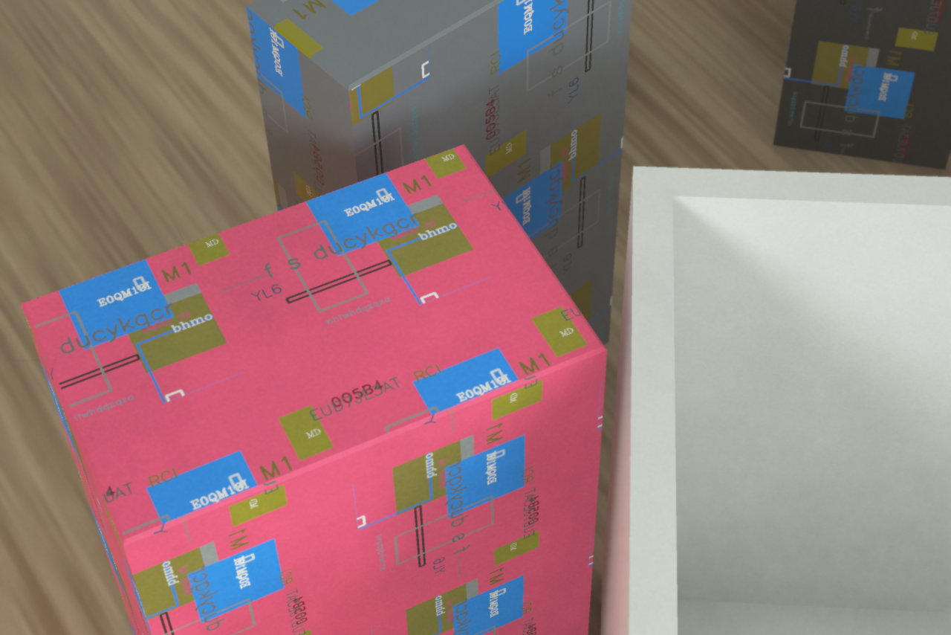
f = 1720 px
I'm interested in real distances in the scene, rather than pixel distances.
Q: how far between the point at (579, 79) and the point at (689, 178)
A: 9.2 centimetres
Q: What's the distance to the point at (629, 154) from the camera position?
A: 61.3 centimetres
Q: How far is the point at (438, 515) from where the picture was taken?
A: 36.6 centimetres
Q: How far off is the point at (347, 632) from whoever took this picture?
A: 38.4 centimetres
